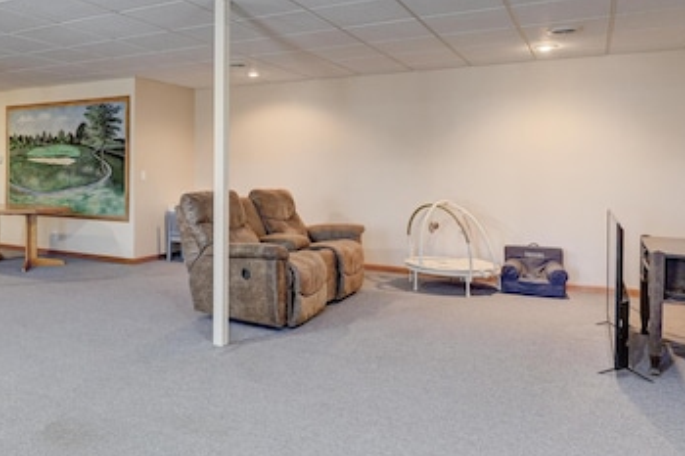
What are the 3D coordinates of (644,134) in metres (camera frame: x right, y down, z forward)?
(3.07, -1.00, 6.83)

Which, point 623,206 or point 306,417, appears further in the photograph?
point 623,206

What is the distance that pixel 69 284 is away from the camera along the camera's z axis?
20.5 feet

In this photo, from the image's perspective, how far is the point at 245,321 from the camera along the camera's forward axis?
4.95m

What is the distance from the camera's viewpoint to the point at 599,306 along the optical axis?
6277mm

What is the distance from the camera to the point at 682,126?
6695 mm

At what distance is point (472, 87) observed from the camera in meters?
7.35

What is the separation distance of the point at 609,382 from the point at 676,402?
35 cm

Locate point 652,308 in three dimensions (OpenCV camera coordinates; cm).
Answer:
(187, 48, 414)

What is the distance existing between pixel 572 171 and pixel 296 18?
3.75 m

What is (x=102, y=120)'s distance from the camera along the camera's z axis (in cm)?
785

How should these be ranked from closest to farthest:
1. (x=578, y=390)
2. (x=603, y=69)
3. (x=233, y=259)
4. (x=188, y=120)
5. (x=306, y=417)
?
(x=306, y=417), (x=578, y=390), (x=233, y=259), (x=603, y=69), (x=188, y=120)

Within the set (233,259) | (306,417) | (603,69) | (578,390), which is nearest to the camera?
(306,417)

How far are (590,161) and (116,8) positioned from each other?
17.0 feet

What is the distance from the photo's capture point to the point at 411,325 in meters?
5.19

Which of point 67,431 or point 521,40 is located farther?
point 521,40

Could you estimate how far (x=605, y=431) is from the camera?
128 inches

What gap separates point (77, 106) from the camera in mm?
8042

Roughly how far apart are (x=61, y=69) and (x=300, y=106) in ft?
10.4

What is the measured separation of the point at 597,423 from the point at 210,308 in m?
2.84

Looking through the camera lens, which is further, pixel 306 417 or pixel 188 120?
pixel 188 120

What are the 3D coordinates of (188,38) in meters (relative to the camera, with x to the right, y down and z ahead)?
(-1.49, -1.85, 5.56)

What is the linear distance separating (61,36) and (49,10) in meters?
0.95
